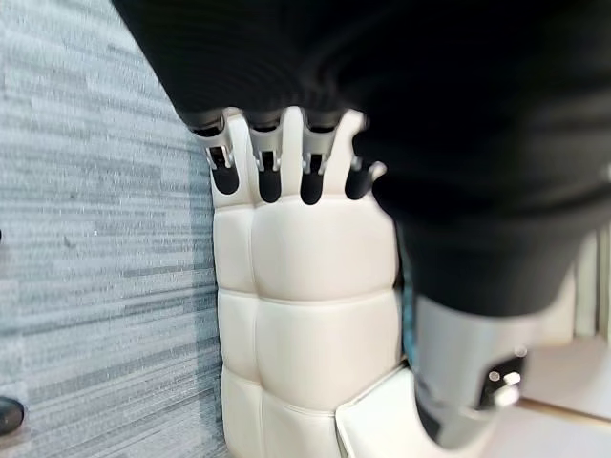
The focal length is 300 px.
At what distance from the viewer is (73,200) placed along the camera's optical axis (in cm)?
55.0

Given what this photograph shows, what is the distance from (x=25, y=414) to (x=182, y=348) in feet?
0.922

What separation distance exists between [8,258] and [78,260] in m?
0.096

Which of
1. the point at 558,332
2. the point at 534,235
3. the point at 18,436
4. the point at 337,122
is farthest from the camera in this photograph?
the point at 558,332

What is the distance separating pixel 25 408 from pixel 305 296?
51.8 cm

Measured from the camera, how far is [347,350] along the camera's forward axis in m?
0.544

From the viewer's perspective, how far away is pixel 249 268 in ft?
2.065

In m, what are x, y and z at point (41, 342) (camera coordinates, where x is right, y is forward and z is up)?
(-0.474, 0.523, -0.166)

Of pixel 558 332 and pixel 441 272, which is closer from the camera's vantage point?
pixel 441 272

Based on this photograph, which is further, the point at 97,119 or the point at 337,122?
the point at 97,119

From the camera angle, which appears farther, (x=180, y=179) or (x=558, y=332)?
(x=558, y=332)

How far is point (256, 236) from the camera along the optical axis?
601mm

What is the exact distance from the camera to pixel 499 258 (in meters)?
0.065

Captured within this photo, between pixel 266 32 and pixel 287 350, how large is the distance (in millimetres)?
563

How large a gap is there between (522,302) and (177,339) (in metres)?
0.758

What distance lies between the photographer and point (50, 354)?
0.532 metres

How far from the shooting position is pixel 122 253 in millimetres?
610

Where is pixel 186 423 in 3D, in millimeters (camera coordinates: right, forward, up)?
(-305, 729, -427)

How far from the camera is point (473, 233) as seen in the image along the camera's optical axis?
64mm

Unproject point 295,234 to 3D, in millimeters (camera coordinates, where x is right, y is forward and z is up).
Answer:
(-30, 529, 22)

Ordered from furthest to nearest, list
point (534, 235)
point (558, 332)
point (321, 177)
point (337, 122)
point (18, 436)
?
1. point (558, 332)
2. point (18, 436)
3. point (321, 177)
4. point (337, 122)
5. point (534, 235)

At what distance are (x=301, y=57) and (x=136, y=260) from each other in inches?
26.72

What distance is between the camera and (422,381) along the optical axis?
0.115m
